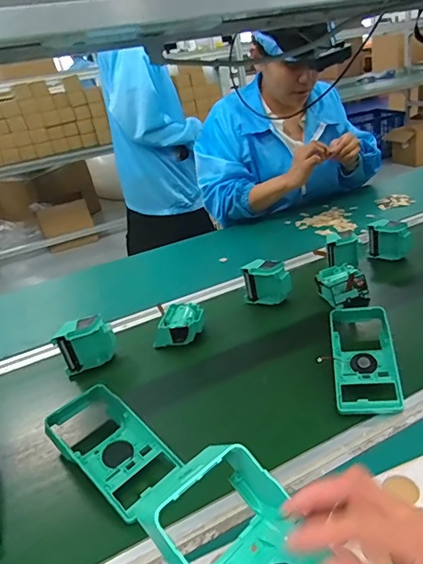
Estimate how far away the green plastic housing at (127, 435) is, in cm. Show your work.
Edge pixels: (44, 422), (136, 519)
Physical size ~ 15.6 cm
Size in the image = sqrt((136 - 44)**2 + (519 - 422)**2) = 134 px
Focal length ~ 440 px
Distance = focal length * physical size / size in the image = 440 * 15.6 / 134 = 51.2 cm
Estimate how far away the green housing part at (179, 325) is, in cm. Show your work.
Edge pixels: (157, 325), (204, 325)
Physical size ~ 7.9 cm
Size in the image = 204 - 157 = 47 px
Distance = focal length * physical size / size in the image = 440 * 7.9 / 47 = 74.0 cm
